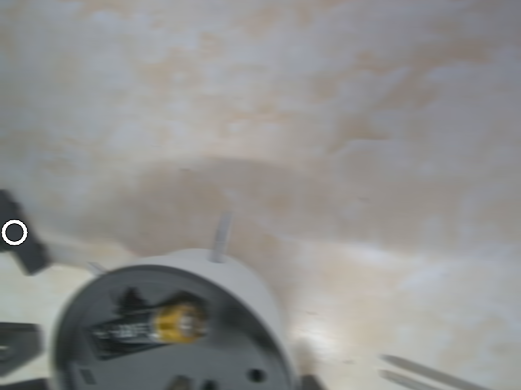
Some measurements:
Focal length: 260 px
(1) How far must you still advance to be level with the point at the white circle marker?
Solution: ~9.4 cm.
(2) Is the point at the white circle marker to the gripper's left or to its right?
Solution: Left.
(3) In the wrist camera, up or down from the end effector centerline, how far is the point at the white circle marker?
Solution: Up 0.6 cm.
